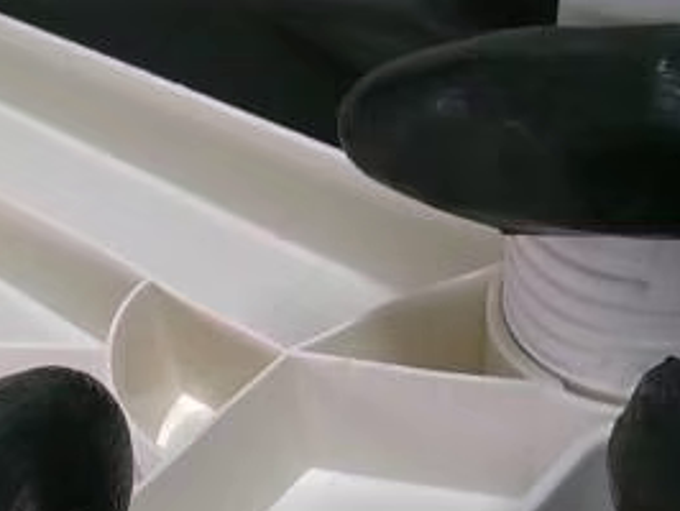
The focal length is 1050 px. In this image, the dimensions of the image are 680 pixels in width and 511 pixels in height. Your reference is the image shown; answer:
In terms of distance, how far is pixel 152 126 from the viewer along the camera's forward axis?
10.74 inches

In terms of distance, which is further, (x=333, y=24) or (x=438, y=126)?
(x=333, y=24)

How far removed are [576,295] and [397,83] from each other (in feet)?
0.16

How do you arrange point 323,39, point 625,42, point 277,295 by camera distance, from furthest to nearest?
point 323,39 → point 277,295 → point 625,42

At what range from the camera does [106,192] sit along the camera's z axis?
267 millimetres

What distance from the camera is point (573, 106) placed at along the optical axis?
142mm

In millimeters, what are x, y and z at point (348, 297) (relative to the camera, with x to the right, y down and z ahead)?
(2, 10, 229)

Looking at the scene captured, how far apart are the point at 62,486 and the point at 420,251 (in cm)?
15.5

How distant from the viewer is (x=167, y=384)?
0.729ft

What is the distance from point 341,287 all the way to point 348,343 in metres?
0.03

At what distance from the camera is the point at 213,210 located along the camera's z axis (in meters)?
0.26

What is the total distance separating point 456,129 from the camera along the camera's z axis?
0.15m

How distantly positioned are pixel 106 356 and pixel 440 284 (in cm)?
7.2

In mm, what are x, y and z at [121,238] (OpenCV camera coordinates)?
(-53, -4, 255)

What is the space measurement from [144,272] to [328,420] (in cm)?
6.6

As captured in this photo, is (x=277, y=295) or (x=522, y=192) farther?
(x=277, y=295)

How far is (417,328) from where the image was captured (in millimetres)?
210

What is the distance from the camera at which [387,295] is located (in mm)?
231

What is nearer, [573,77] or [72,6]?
[573,77]

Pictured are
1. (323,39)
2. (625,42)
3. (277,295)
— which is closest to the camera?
(625,42)

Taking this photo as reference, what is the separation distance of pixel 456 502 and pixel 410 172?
6.7cm

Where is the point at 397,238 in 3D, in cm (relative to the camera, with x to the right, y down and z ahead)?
(1.3, -0.3, 23.4)

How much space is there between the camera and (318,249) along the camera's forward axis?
0.809 feet
